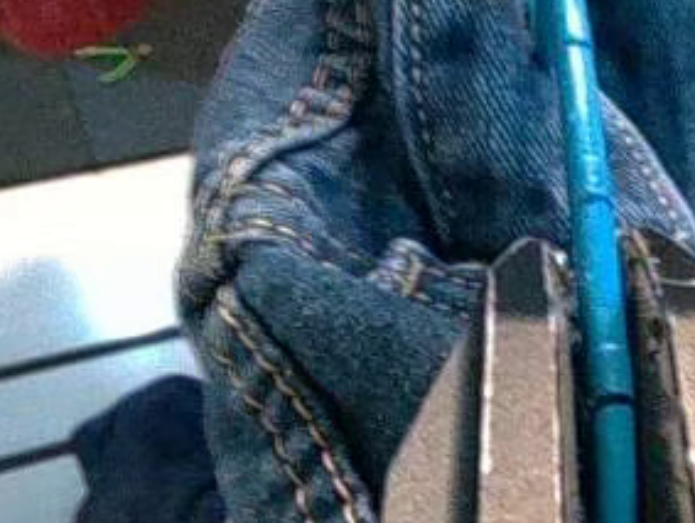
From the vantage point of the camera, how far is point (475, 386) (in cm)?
7.9

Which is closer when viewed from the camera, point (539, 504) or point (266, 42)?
point (539, 504)

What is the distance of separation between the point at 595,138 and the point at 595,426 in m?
0.034

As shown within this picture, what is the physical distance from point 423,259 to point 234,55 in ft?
0.202

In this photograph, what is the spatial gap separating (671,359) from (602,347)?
1.0 centimetres

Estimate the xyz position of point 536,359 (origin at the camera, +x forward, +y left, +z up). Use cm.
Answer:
(7.9, -1.5, -0.8)

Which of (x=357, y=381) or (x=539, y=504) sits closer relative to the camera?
(x=539, y=504)

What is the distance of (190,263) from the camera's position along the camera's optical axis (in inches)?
5.60

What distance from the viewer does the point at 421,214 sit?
0.138m

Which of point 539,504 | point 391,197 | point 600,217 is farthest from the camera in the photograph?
point 391,197

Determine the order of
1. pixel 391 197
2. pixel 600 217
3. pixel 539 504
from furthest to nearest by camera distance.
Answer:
pixel 391 197, pixel 600 217, pixel 539 504

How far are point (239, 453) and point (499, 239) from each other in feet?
0.135

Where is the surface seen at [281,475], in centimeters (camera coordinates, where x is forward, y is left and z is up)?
(12.4, 0.7, -2.5)

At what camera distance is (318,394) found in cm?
12.0

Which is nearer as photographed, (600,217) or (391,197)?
(600,217)

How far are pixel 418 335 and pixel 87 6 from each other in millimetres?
498

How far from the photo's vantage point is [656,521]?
77 mm

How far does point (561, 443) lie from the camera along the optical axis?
0.240ft

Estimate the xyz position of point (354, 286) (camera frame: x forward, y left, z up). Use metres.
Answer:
(0.123, -0.001, -0.003)

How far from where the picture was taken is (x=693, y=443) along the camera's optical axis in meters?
0.072

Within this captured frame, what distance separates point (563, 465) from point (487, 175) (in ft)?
0.209

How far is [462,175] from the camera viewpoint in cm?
13.2

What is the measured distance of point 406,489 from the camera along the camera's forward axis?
0.248ft
